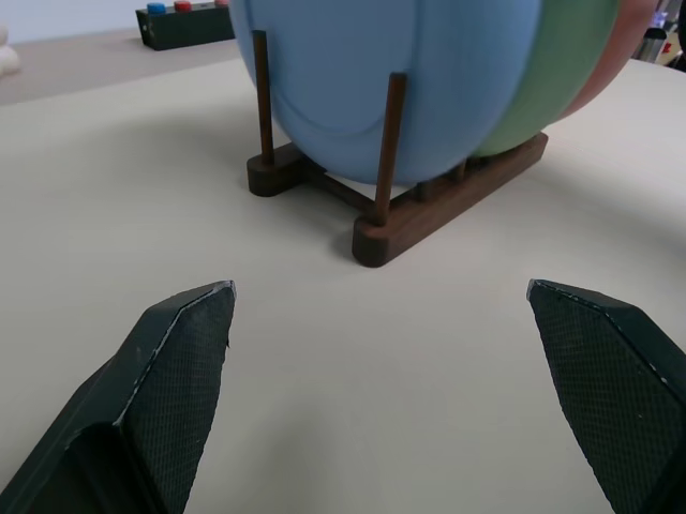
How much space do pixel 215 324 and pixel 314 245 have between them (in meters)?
0.16

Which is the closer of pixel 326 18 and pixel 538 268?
pixel 326 18

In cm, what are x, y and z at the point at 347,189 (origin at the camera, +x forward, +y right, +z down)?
(26.4, 0.2, -4.3)

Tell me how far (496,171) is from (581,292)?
0.761 feet

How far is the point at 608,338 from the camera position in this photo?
72mm

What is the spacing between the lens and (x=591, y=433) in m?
0.08

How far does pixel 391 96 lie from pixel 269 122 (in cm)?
10.3

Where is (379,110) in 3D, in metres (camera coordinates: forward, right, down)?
(0.199, 0.017, -0.070)

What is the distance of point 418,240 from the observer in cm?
25.3

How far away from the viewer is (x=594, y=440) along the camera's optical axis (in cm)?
7.6

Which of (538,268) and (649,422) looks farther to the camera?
(538,268)

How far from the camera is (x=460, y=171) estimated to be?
26.5 centimetres

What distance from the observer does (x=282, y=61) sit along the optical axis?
229 millimetres

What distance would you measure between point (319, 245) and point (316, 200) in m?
0.05

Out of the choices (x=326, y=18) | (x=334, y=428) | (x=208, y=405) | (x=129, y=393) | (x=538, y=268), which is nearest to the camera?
(x=129, y=393)

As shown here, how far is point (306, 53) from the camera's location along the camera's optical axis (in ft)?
0.70

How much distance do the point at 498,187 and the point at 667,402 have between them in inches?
10.60

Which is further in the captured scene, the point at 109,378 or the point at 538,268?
the point at 538,268

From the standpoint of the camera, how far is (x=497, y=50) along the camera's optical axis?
160 mm

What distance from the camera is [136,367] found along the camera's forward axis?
61 millimetres

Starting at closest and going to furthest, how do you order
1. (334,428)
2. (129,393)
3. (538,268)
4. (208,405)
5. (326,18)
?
1. (129,393)
2. (208,405)
3. (334,428)
4. (326,18)
5. (538,268)

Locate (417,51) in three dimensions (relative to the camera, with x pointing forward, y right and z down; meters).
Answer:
(0.171, 0.030, -0.084)

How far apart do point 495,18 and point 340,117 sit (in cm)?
8.9
